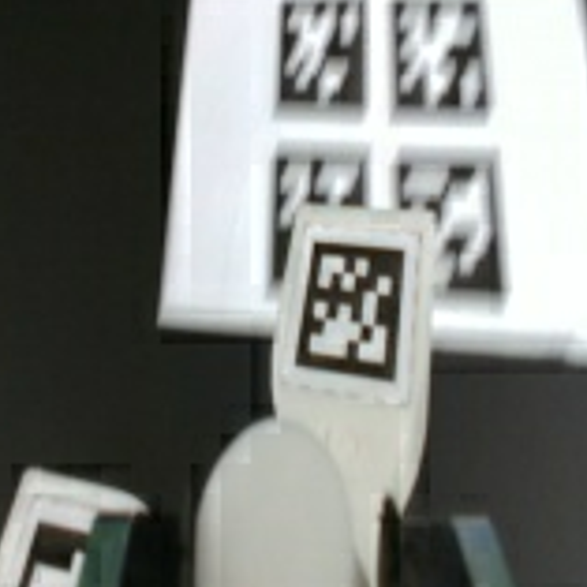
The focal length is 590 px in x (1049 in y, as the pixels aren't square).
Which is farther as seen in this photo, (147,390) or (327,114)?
(327,114)

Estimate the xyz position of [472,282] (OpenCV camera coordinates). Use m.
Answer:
(0.083, -0.003, 0.279)

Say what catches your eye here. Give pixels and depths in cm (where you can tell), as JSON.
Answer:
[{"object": "marker board", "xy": [394, 155], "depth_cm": 30.0}, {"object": "tagged post", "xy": [357, 304]}]

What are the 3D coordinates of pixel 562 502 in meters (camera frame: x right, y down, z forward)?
(0.109, 0.048, 0.252)

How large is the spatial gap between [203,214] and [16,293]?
0.097 m

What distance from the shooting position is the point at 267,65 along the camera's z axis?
0.320 metres

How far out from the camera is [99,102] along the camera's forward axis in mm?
320

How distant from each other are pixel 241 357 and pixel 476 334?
4.20 inches

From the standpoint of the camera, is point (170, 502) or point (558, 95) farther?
point (558, 95)

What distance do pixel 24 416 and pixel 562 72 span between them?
28.1cm

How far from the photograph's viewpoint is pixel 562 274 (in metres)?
0.277

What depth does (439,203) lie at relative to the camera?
0.954 ft

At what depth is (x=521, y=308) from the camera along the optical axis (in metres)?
0.274

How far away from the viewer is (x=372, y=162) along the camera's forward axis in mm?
299

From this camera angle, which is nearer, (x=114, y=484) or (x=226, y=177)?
(x=114, y=484)

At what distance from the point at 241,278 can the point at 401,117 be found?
0.313 ft

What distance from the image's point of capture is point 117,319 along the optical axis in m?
0.284

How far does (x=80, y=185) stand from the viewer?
0.307 metres
